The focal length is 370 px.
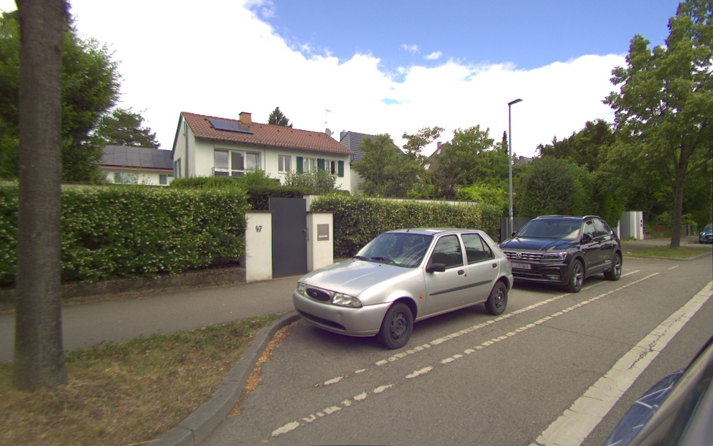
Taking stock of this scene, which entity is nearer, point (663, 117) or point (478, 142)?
point (663, 117)

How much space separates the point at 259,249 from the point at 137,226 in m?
2.39

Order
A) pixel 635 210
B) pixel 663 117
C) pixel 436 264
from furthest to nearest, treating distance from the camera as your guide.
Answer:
pixel 635 210, pixel 663 117, pixel 436 264

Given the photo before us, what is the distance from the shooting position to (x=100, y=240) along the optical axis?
6.17m

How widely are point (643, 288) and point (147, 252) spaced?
33.9 feet

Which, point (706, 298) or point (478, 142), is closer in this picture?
point (706, 298)

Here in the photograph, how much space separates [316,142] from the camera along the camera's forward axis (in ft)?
88.4

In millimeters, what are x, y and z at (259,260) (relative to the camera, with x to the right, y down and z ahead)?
(-1978, 853, 7895)

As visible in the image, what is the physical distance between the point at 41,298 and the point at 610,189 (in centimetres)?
2734

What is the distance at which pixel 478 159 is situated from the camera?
131 ft

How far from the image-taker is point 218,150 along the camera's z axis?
24.1 m

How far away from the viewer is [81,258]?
5869 mm

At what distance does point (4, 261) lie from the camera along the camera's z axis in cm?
523

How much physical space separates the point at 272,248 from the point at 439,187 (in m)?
11.8

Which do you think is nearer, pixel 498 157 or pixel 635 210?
pixel 635 210

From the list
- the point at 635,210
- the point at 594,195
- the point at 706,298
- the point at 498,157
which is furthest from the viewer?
the point at 498,157

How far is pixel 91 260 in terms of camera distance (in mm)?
5958

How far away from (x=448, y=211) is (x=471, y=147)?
32.6 metres

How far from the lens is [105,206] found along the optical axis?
6035 millimetres

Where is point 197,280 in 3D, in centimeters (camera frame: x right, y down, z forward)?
(-295, 113, 704)

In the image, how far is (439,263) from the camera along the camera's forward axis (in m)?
4.79

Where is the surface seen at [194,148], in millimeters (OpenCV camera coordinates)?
(-9327, -3995, 21812)

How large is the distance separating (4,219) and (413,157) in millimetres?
11855
